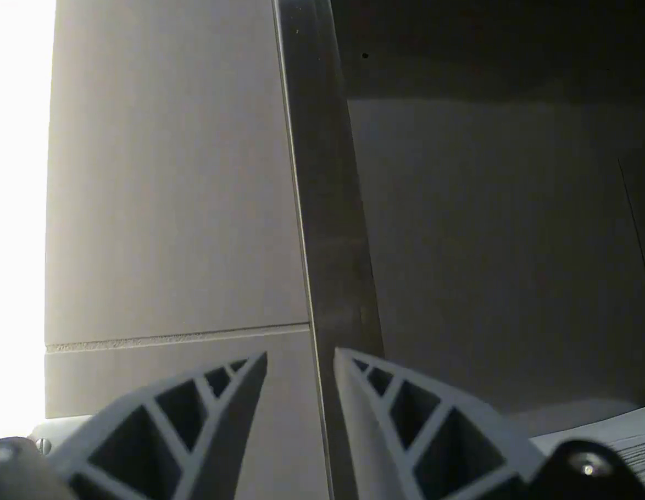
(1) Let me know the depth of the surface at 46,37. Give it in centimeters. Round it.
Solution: It's about 26 cm away.
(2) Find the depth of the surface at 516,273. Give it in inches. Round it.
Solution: Somewhere near 16 in.
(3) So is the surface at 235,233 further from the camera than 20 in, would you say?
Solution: no
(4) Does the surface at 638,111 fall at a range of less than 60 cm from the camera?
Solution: yes
